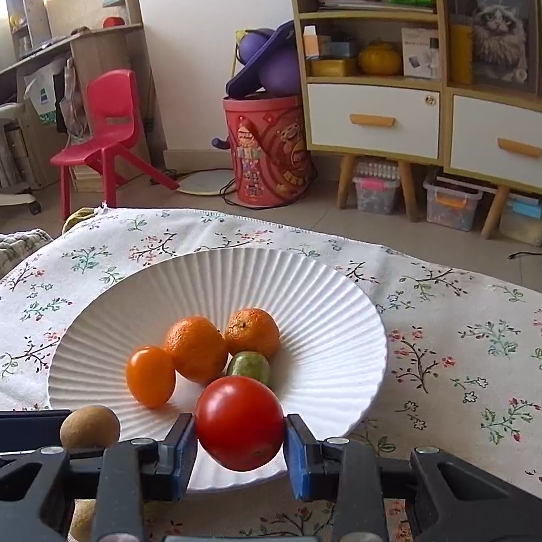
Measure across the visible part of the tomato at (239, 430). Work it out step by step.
Real size ≈ 3.3 cm
Edge pixels: (239, 376), (239, 471)
Size in the image = 471 - 376 = 95 px
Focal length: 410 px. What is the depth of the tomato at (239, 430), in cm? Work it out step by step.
Depth = focal length · real size / size in the image = 410 · 3.3 / 95 = 14.2 cm
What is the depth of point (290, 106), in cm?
107.2
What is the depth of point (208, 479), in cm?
17.7
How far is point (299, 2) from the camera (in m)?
0.819
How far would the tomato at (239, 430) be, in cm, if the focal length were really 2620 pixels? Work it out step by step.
Depth = focal length · real size / size in the image = 2620 · 3.3 / 95 = 91.0 cm
